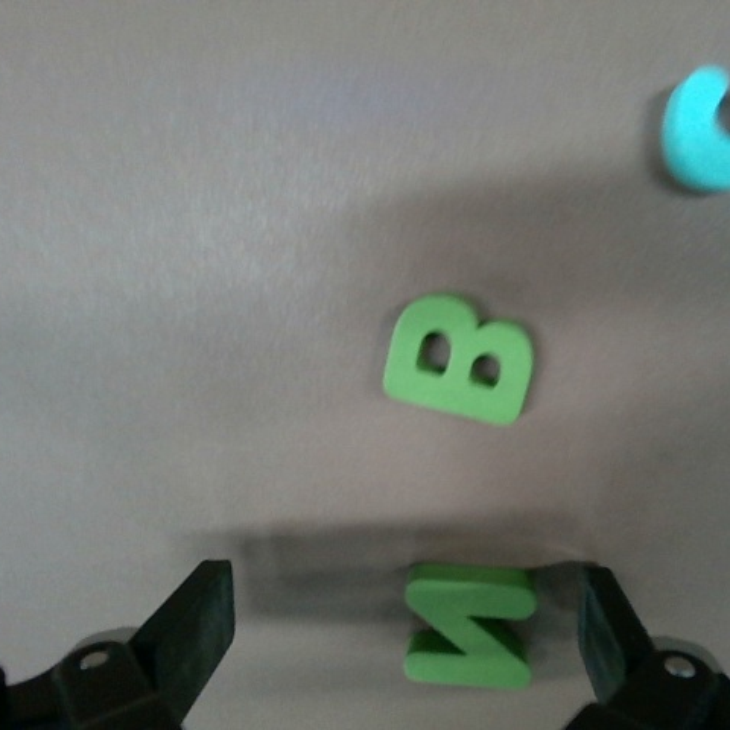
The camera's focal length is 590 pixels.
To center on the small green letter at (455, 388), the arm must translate right.
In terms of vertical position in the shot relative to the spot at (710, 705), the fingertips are further up.
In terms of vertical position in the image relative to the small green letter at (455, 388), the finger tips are further down.
